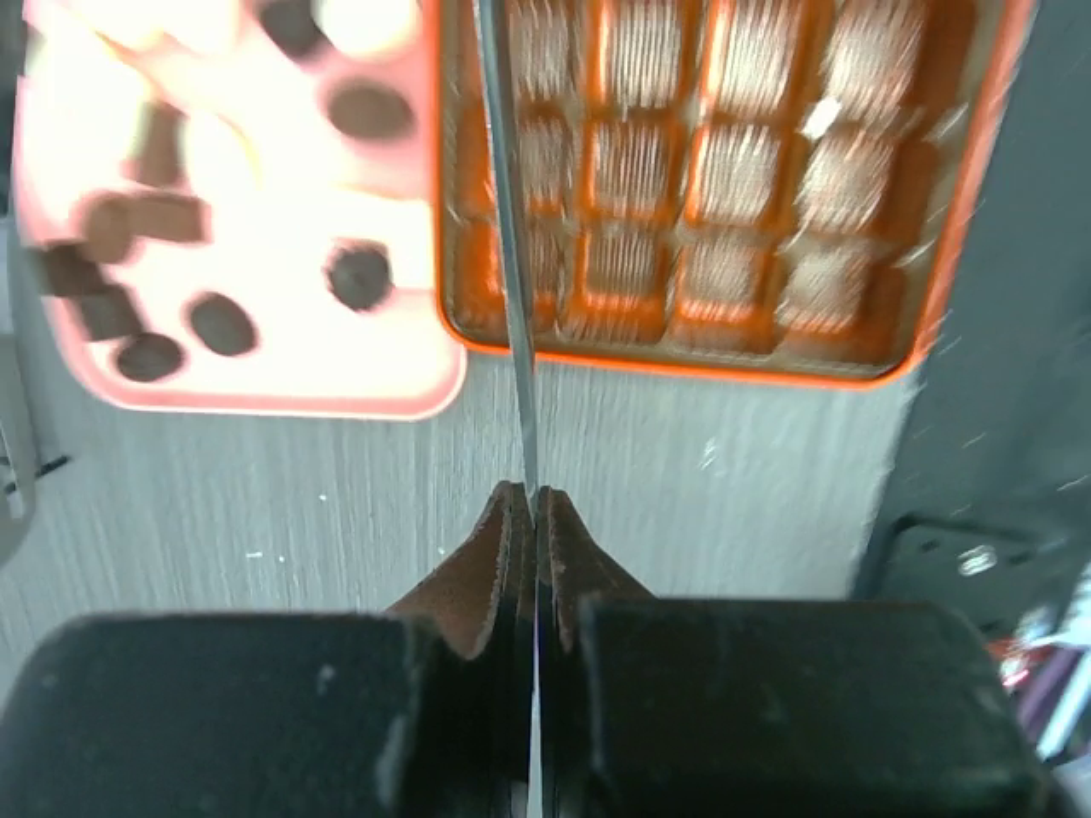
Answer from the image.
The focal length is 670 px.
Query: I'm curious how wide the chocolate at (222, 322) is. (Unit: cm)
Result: About 3.5 cm.
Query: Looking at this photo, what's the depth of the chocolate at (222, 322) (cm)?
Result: Approximately 33.3 cm.
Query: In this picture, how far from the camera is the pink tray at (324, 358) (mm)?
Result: The depth is 338 mm.
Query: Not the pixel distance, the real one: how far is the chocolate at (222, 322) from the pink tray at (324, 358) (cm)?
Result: Straight line: 5.3 cm.
